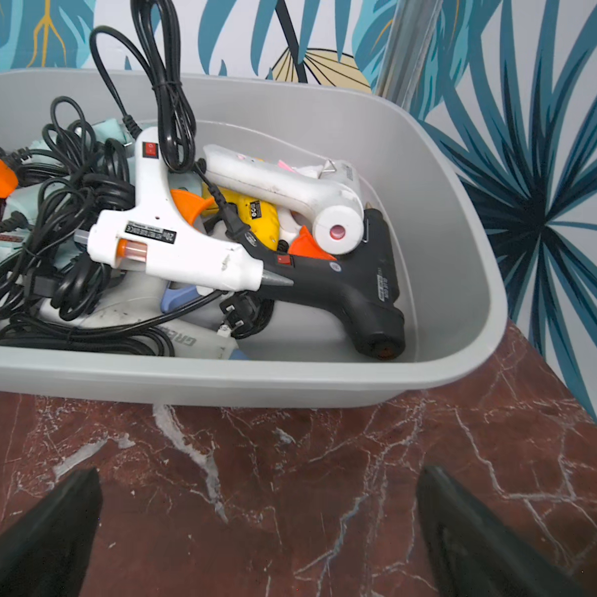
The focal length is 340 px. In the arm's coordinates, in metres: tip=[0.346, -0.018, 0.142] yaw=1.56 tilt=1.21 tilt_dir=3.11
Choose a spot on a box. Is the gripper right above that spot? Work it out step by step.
Box: at (199, 377)
Going straight down, the gripper lands at: (248, 555)
Gap right in the picture: about -0.026 m
Gap up in the picture: about 0.051 m
Picture right, in the arm's axes = (cos(yaw), sin(yaw)) = (cos(1.56), sin(1.56)) = (0.011, 1.000)
Picture up, in the arm's axes = (-sin(yaw), cos(yaw)) = (-1.000, 0.011)
Move = gap right * picture right + gap up * picture up = -0.026 * (0.011, 1.000) + 0.051 * (-1.000, 0.011) = (-0.051, -0.025) m
Goal = tip + move = (0.346, -0.018) + (-0.051, -0.025) = (0.295, -0.043) m
Length of the move = sqrt((-0.051)^2 + (-0.025)^2) = 0.057 m
Lined up (within 0.02 m)? 0.057 >= 0.02, so no
